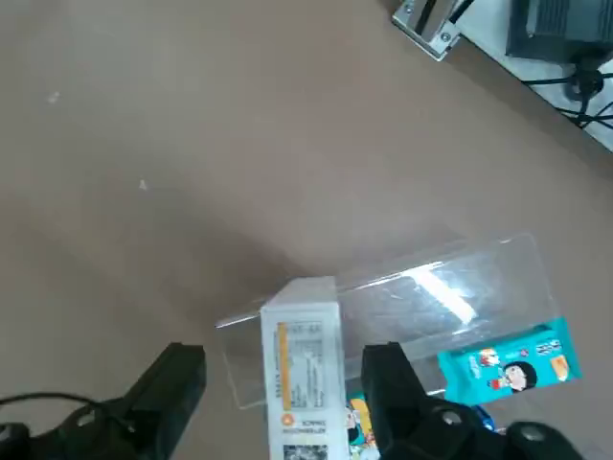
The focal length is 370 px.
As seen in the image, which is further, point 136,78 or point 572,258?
point 136,78

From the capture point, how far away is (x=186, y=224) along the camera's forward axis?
48.3 cm

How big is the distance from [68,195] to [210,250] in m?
0.208

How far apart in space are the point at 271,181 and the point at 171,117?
0.520 ft

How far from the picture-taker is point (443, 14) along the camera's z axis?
1.371 ft

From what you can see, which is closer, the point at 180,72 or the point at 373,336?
the point at 373,336

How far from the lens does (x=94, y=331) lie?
0.486 meters

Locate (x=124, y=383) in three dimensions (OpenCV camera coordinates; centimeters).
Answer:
(-24.3, 19.7, 48.2)

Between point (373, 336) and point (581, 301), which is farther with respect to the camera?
point (581, 301)

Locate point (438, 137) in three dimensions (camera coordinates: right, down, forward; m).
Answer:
(0.164, -0.123, 0.470)

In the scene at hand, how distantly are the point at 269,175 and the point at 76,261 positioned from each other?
0.925 ft

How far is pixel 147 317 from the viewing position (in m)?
0.483

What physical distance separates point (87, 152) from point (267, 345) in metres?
0.454

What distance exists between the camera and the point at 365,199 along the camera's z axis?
18.61 inches

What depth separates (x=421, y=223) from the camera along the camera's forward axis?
0.469 metres

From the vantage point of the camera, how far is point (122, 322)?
0.484m

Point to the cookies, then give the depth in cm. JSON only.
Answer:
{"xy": [301, 331], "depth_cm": 16.8}

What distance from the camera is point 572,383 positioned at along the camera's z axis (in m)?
0.455
